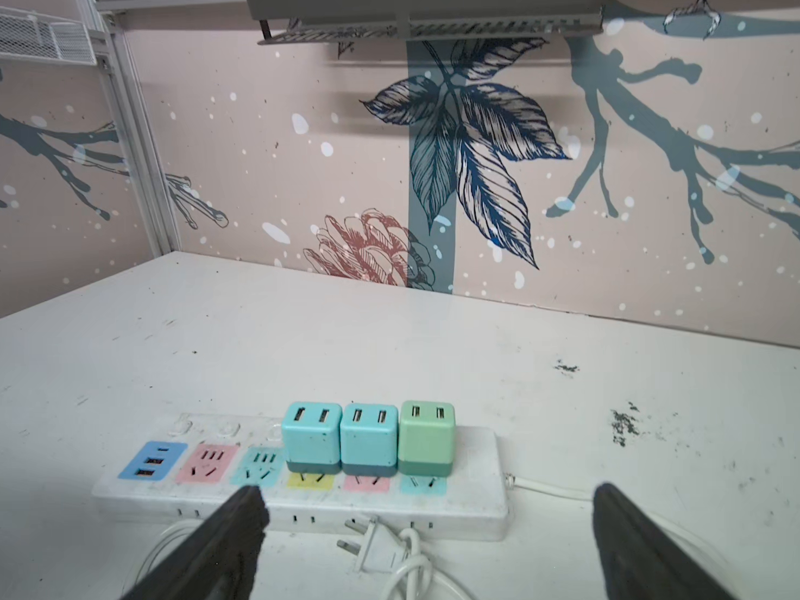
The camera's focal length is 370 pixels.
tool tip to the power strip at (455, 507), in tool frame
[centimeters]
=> Right by 2.2 cm, down by 15.4 cm, forward by 10.4 cm
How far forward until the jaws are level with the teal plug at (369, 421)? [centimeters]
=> 13.5 cm
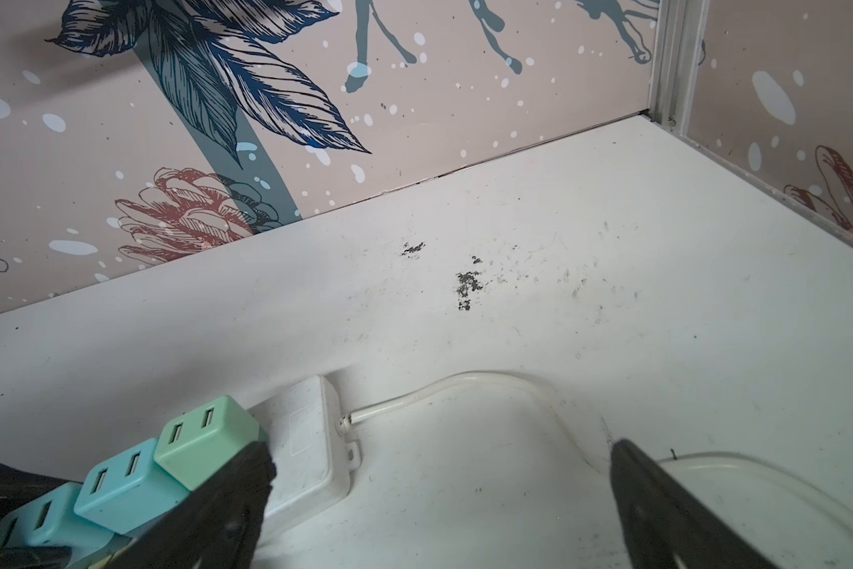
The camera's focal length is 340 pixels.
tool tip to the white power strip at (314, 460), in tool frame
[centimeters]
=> Left by 7.6 cm, down by 11.2 cm, forward by 7.7 cm
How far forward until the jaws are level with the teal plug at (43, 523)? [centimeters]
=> 4.2 cm
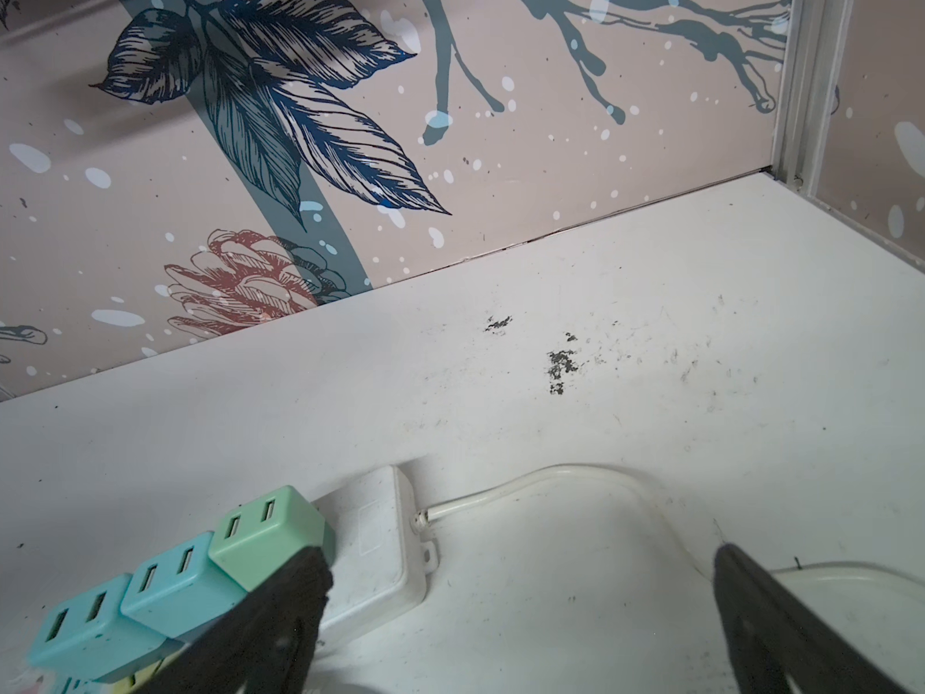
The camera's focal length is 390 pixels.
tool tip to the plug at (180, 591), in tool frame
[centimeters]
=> Left by 16.0 cm, down by 9.6 cm, forward by 5.5 cm
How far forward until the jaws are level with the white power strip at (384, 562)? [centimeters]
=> 7.9 cm
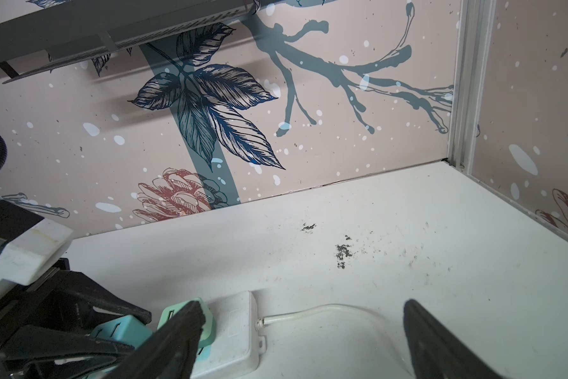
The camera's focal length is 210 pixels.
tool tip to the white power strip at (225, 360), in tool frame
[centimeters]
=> Left by 7.5 cm, down by 15.3 cm, forward by 5.8 cm
